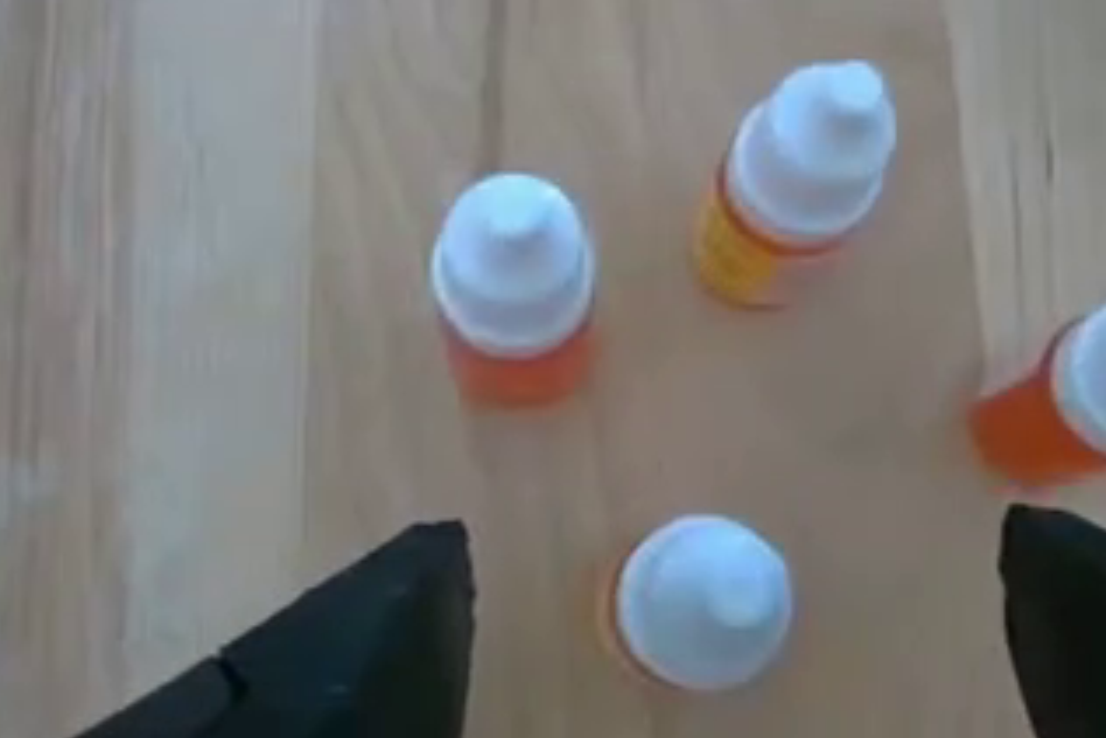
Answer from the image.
### Tell me the width of the white cap at (705,599) in the real world. Give it in meters.
0.016 meters

### Report the point-to-point distance between the white cap at (705,599) and the small white-capped bottle at (813,141).
A. 0.110 meters
B. 0.048 meters
C. 0.073 meters
B

### For this image, determine the depth of the small white-capped bottle at (813,141).
A. 0.557 meters
B. 0.256 meters
C. 0.117 meters
D. 0.054 meters
C

